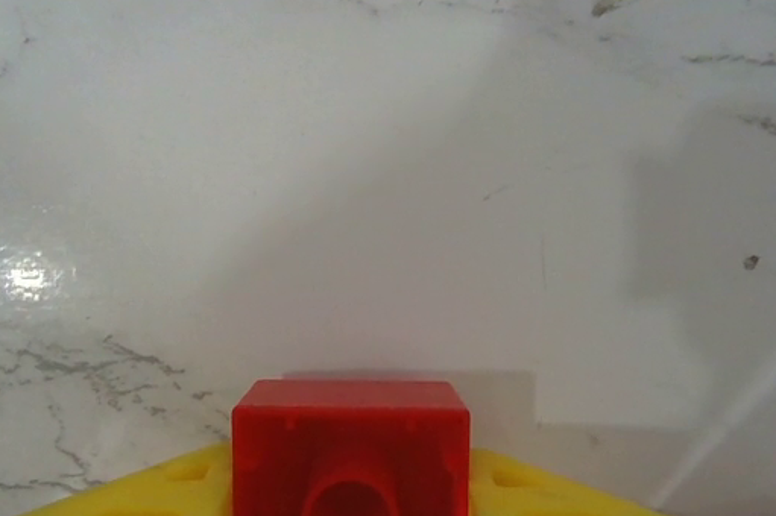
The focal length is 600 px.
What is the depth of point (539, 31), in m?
0.101
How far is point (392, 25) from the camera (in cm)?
10.2
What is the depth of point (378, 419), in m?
0.080
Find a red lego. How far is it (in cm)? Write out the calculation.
Pixel: (353, 468)
Edge pixels: (233, 493), (466, 493)
Size in the image = 466 - 233 = 233 px
Physical size ≈ 3.1 cm
Depth = focal length * physical size / size in the image = 600 * 3.1 / 233 = 8.0 cm
